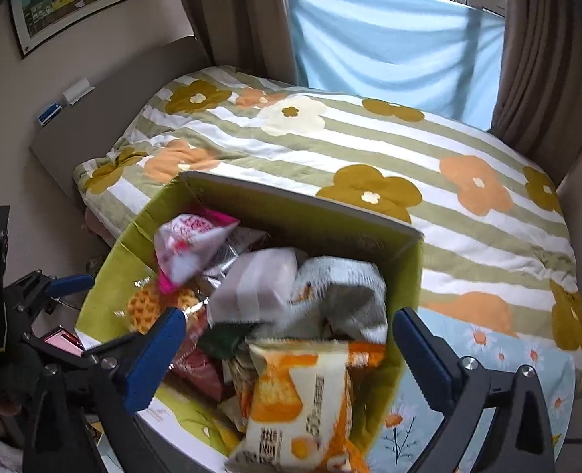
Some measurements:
**Question:** The spot at pixel (x=406, y=98) is less than 60 cm from camera, true? (Y/N)
**Answer:** N

**Question:** What's the z-distance of the spot at pixel (x=377, y=243) from the camera (cm)?
**Answer:** 22.5 cm

**Question:** Measure how far the spot at pixel (x=406, y=98) and the spot at pixel (x=460, y=92) are from each other. Give it in cm.
**Answer:** 31.3 cm

**Question:** Say which is nearer to the lens: the spot at pixel (x=422, y=337) or the spot at pixel (x=409, y=245).
**Answer:** the spot at pixel (x=422, y=337)

